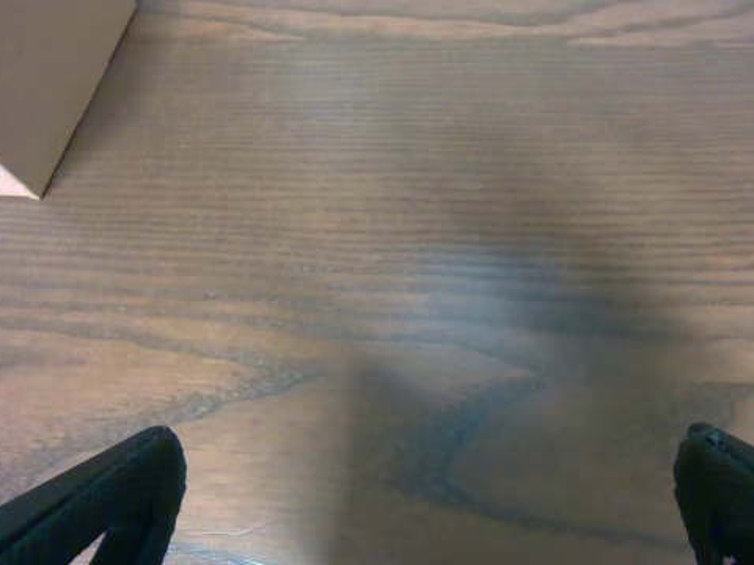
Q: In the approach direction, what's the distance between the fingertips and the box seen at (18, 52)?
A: Around 5.9 in
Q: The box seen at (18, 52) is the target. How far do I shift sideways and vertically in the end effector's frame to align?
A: Left by 6.4 in, then up by 2.8 in
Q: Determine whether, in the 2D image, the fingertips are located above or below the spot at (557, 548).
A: Above
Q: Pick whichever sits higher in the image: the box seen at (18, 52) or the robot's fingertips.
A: The box seen at (18, 52)
